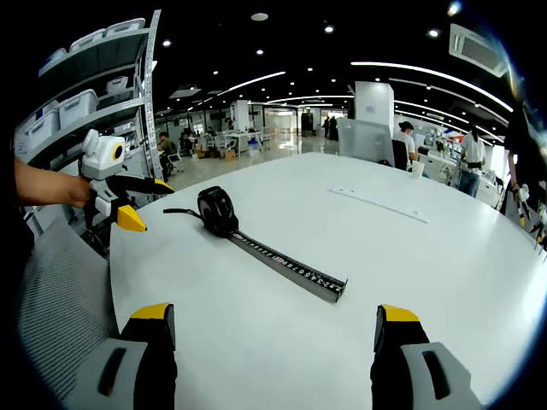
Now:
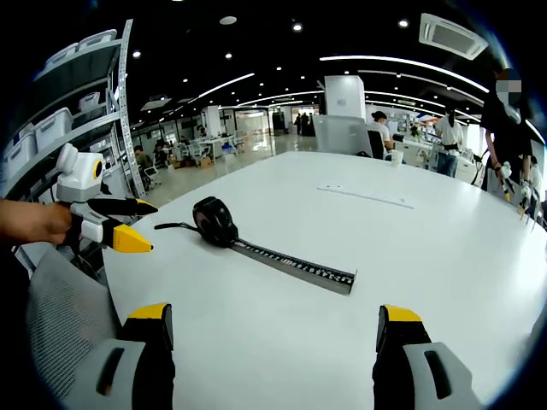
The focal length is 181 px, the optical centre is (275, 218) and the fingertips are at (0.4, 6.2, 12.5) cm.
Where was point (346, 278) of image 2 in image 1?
[335, 285]
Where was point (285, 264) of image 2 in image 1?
[276, 261]
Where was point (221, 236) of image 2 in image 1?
[221, 226]
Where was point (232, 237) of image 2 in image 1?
[232, 229]
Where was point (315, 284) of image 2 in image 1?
[303, 287]
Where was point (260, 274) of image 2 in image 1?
[253, 269]
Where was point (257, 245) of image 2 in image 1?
[254, 239]
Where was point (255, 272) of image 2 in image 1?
[248, 267]
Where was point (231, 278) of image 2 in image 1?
[226, 270]
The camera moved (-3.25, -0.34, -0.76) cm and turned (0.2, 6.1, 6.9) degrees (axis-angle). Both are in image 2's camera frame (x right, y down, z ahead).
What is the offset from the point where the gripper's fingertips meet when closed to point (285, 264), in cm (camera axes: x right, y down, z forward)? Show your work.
In image 1: (276, 261)
Lens distortion: small
Corrected for the turn = (276, 261) rotated by (-0.2, -6.1, -6.9) degrees = (262, 263)
Disparity in x = 262 - 285 = -23 px
Pixels from centre = 262 - 275 = -13 px
Depth = (focal length * move right - pixels from centre * move ahead) / disparity = (181 * (-3.25) - (-13) * (-0.76)) / (-23) = (-588.25 - 9.88) / (-23) = -598.13 / (-23) = 26.0 cm
Right of the camera = (x - centre x) * depth / focal length = (285 - 275) * 26.0 / 181 = 1.4 cm
Down from the camera = (y - centre y) * depth / focal length = (264 - 218) * 26.0 / 181 = 6.6 cm
Offset = (right, down, depth) - fingertips = (1.4, 6.6, 26.0) - (0.4, 6.2, 12.5) = (1.0, 0.4, 13.5) cm
If I closed now, would that point be between the fingertips? no
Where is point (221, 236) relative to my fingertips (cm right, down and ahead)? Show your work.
In image 1: (221, 226)
Lens distortion: small
Corrected for the turn = (221, 226) rotated by (-0.2, -6.1, -6.9) degrees = (201, 235)
Disparity in x = 201 - 221 = -20 px
Pixels from centre = 201 - 275 = -74 px
Depth = (focal length * move right - pixels from centre * move ahead) / disparity = (181 * (-3.25) - (-74) * (-0.76)) / (-20) = (-588.25 - 56.24) / (-20) = -644.49 / (-20) = 32.2 cm
Right of the camera ~ -9.9 cm
Down from the camera ~ 3.2 cm
Offset = (right, down, depth) - fingertips = (-9.9, 3.2, 32.2) - (0.4, 6.2, 12.5) = (-10.3, -3.0, 19.7) cm
If I closed now, would that point be between the fingertips? no
